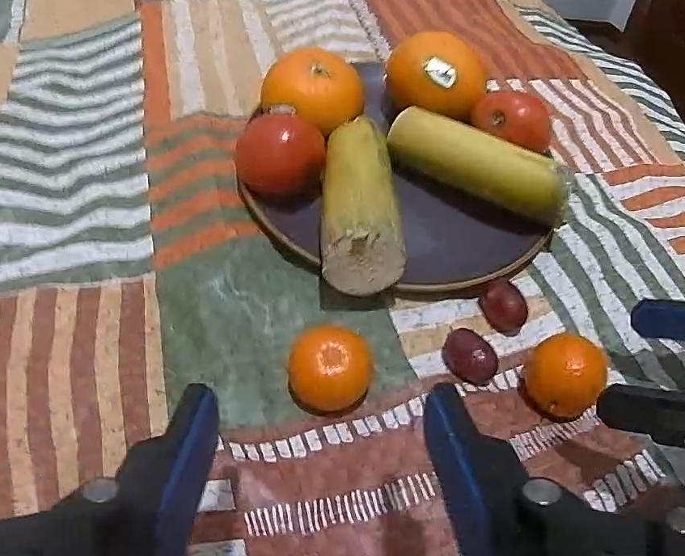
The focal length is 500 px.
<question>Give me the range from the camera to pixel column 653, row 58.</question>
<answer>Close to 1737 mm.</answer>
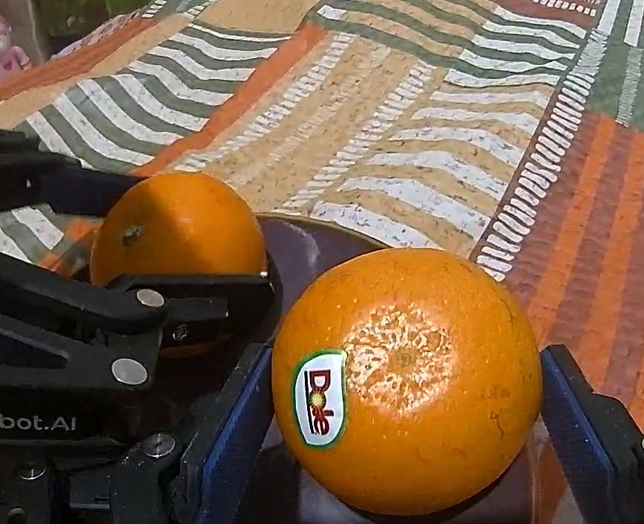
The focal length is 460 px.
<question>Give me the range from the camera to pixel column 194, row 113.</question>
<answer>Close to 292 mm.</answer>
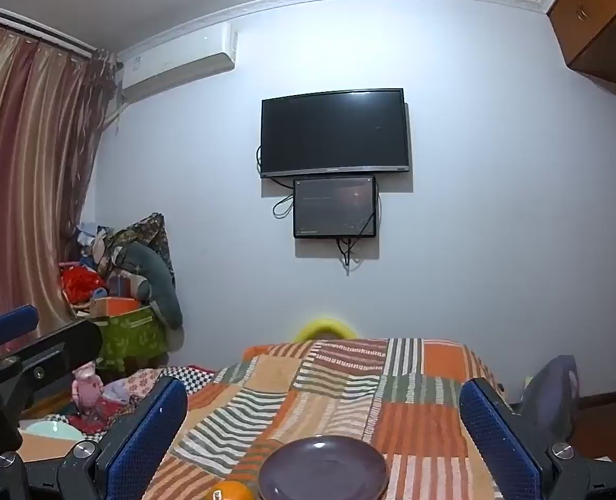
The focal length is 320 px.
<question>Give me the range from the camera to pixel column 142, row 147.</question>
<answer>Close to 1888 mm.</answer>
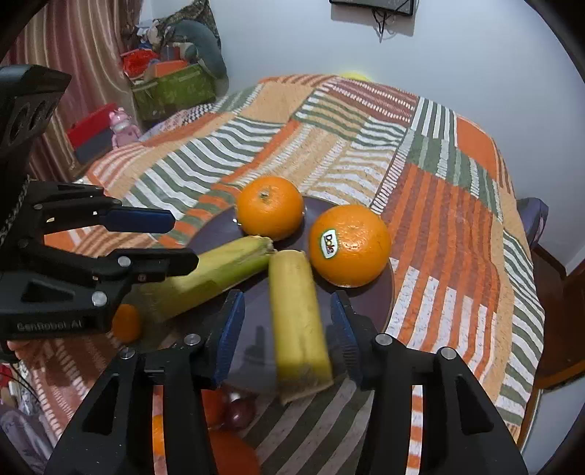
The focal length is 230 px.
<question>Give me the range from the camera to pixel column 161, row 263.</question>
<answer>Close to 109 mm.</answer>
